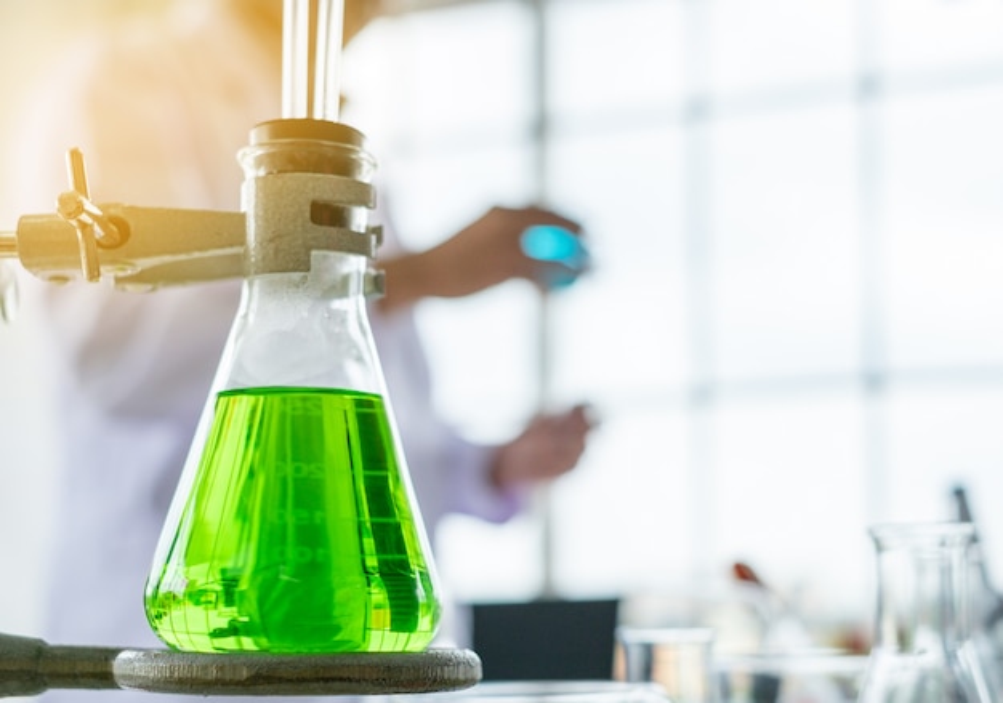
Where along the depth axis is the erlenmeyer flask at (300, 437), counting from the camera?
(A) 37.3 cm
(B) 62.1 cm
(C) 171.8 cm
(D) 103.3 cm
B
